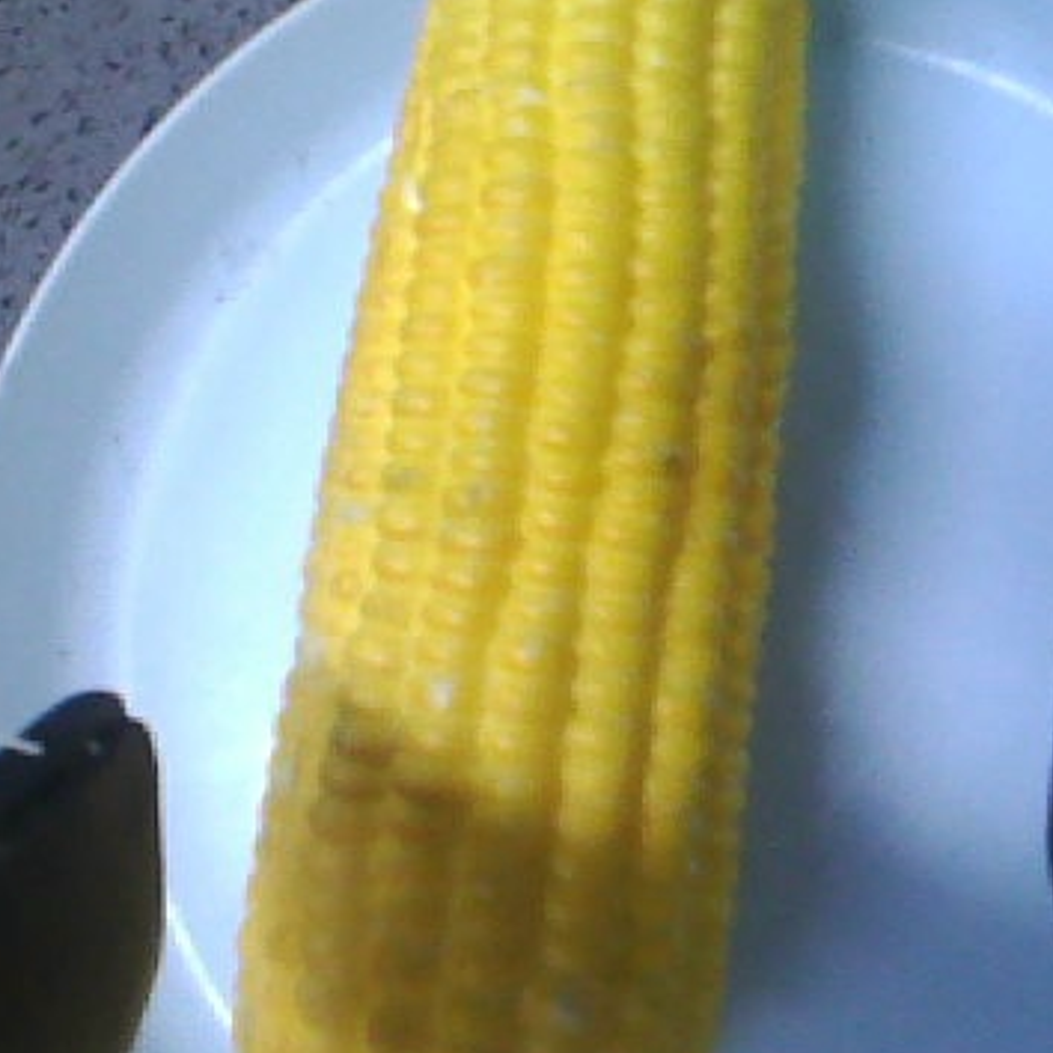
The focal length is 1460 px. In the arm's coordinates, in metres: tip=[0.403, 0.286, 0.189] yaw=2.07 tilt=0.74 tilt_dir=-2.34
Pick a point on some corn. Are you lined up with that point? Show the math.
Corn: at (486, 950)
Spot straight below the gripper: (682, 805)
Offset right in the image ≈ -0.017 m
Offset up in the image ≈ -0.011 m
Image right, in the arm's axes = (cos(yaw), sin(yaw)) = (cos(2.07), sin(2.07)) = (-0.479, 0.878)
Image up, in the arm's axes = (-sin(yaw), cos(yaw)) = (-0.878, -0.479)
Move = offset right * image right + offset up * image up = -0.017 * (-0.479, 0.878) + (-0.011) * (-0.878, -0.479) = (0.018, -0.010) m
New position = tip + move = (0.403, 0.286) + (0.018, -0.010) = (0.421, 0.276) m
Length of the move = sqrt(0.018^2 + (-0.010)^2) = 0.021 m
Lined up (within 0.02 m)? 0.021 >= 0.02, so no
